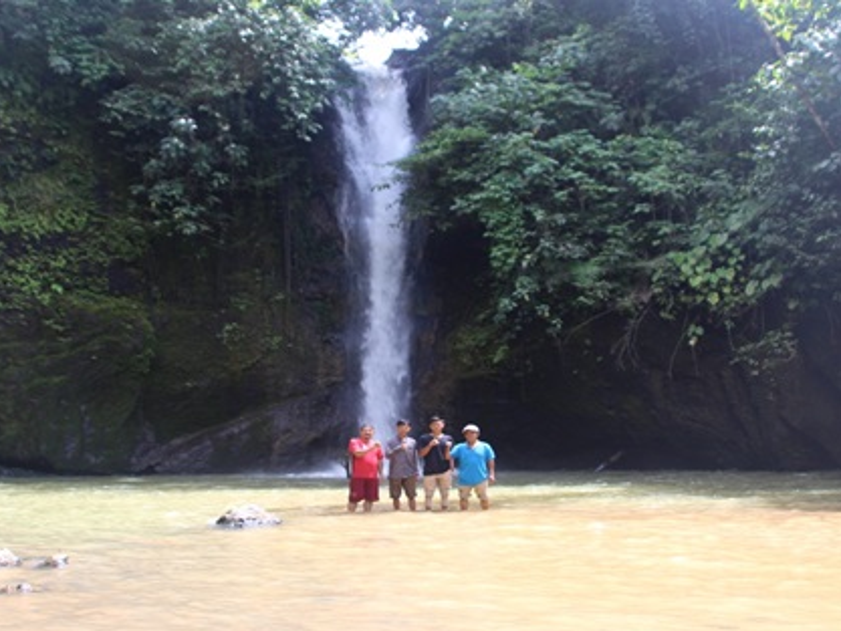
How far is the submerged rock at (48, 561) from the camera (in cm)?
732.4
